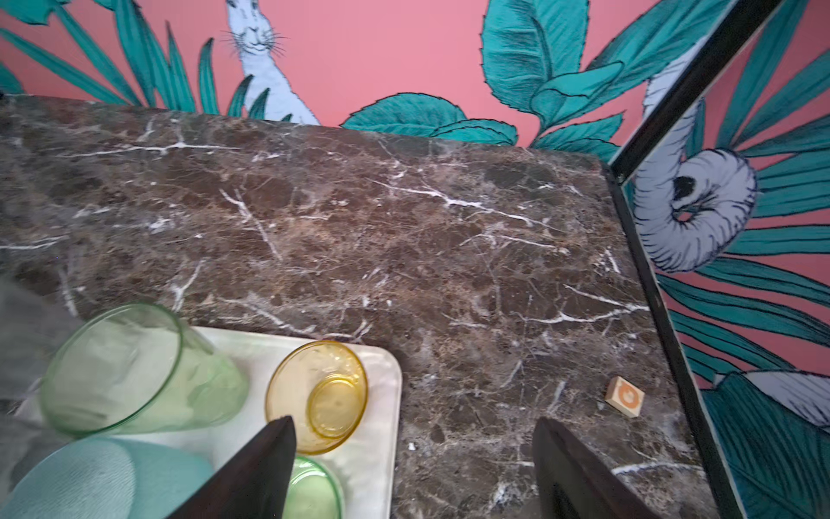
> For alignment with the tray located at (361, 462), how should the TCP move across and up or down in its own frame?
left by 5.2 centimetres and down by 21.0 centimetres
> Align with the small wooden cube: left or right?
right
